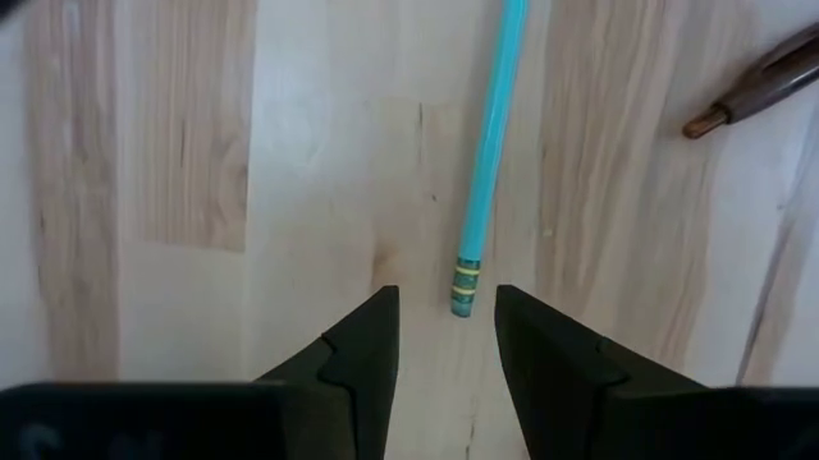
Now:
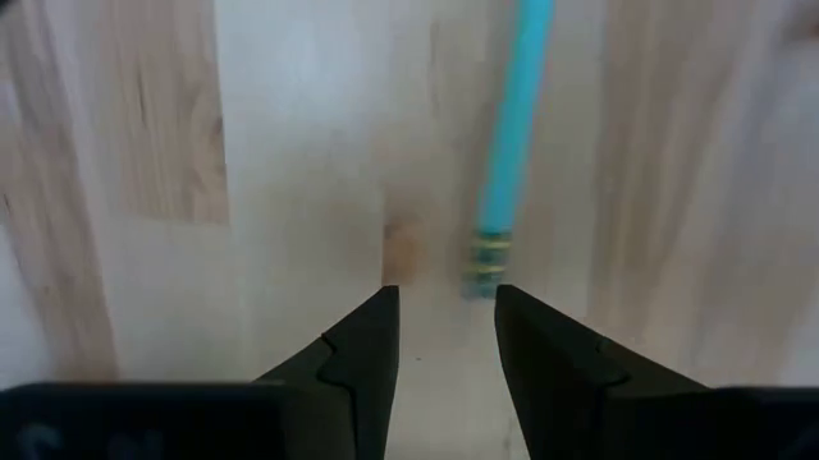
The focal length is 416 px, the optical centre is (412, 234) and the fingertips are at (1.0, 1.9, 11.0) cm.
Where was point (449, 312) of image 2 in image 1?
[430, 330]
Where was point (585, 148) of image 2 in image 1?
[530, 204]
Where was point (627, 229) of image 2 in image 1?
[562, 266]
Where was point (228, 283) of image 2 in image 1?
[235, 299]
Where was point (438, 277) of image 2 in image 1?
[420, 300]
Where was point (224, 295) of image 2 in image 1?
[230, 310]
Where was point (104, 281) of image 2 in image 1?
[120, 293]
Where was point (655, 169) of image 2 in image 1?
[580, 221]
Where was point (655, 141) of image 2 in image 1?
[579, 200]
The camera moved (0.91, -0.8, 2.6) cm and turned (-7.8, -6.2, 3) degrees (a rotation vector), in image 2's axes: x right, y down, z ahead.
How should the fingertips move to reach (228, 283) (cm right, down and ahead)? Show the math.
Same point in image 1: (235, 299)
Lens distortion: small
Corrected for the turn = (235, 299) rotated by (7.8, 6.2, -3) degrees = (290, 248)
Shift in x = 290 − 228 = 62 px
Pixels from centre = 290 − 412 = -122 px
Depth = (focal length × move right − pixels from centre × move ahead) / shift = (416 × 0.91 − (-122) × 2.6) / 62 = (378.56 − (-317.2)) / 62 = 695.76 / 62 = 11.2 cm
Right of the camera = (x − centre x) × depth / focal length = (228 − 412) × 11.2 / 416 = -5.0 cm
Down from the camera = (y − centre y) × depth / focal length = (283 − 234) × 11.2 / 416 = 1.3 cm
From the fingertips = (right, down, depth) − fingertips = (-5.0, 1.3, 11.2) − (1.0, 1.9, 11.0) = (-6.0, -0.6, 0.2) cm
Is that point where the fingertips would close? no
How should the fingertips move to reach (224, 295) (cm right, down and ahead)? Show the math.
Same point in image 1: (230, 310)
Lens distortion: small
Corrected for the turn = (230, 310) rotated by (7.8, 6.2, -3) degrees = (286, 258)
Shift in x = 286 − 224 = 62 px
Pixels from centre = 286 − 412 = -126 px
Depth = (focal length × move right − pixels from centre × move ahead) / shift = (416 × 0.91 − (-126) × 2.6) / 62 = (378.56 − (-327.6)) / 62 = 706.16 / 62 = 11.4 cm
Right of the camera = (x − centre x) × depth / focal length = (224 − 412) × 11.4 / 416 = -5.2 cm
Down from the camera = (y − centre y) × depth / focal length = (295 − 234) × 11.4 / 416 = 1.7 cm
From the fingertips = (right, down, depth) − fingertips = (-5.2, 1.7, 11.4) − (1.0, 1.9, 11.0) = (-6.2, -0.2, 0.4) cm
Is that point where the fingertips would close? no
